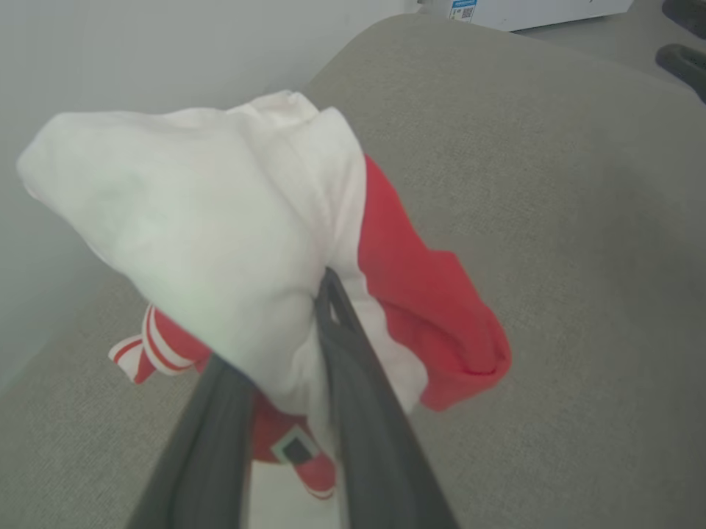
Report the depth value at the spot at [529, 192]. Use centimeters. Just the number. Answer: 39.4
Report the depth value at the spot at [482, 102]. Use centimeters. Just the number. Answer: 47.9
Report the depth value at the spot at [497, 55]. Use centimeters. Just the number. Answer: 54.7
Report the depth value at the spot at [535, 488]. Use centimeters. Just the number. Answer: 26.2
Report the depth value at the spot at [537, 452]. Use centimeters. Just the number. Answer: 27.3
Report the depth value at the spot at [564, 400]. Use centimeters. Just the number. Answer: 29.2
